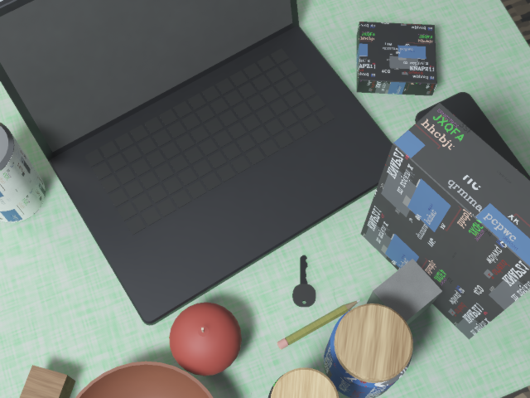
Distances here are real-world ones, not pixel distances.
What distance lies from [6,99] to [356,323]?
1.616ft

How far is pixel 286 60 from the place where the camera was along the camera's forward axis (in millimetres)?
883

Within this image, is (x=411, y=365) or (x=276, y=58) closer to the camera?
(x=411, y=365)

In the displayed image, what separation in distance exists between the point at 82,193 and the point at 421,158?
0.389 metres

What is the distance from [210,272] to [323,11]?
1.194 ft

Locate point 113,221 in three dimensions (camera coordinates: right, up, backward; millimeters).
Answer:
(-163, -24, -803)

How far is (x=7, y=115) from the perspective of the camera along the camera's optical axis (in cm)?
86.6

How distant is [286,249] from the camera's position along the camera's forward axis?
2.640ft

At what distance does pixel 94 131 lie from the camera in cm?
83.9

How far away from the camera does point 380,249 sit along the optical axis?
79.4cm

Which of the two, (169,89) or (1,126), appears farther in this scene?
(169,89)

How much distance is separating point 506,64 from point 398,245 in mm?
300

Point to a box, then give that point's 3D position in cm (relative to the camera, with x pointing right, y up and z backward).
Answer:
(396, 59), at (15.2, 16.2, -86.5)

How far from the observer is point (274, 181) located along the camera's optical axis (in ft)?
2.699

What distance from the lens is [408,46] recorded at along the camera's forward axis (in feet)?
2.861

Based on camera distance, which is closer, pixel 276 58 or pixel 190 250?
pixel 190 250

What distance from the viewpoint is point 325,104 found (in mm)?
859

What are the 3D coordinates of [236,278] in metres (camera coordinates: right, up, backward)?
(-0.030, -0.084, -0.792)
